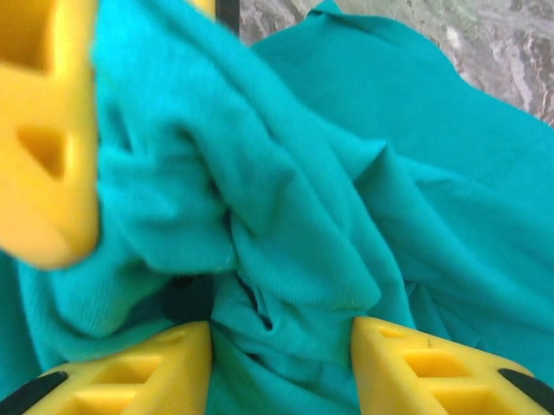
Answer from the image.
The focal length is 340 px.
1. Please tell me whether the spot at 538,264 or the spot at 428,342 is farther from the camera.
The spot at 538,264 is the farther one.
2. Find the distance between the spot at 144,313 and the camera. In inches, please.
Close to 3 inches.
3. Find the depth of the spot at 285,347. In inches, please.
Somewhere near 3 inches.
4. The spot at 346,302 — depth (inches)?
About 3 inches from the camera.
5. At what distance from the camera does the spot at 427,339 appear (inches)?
The camera is 3 inches from the spot at 427,339.
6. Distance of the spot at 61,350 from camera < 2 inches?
no
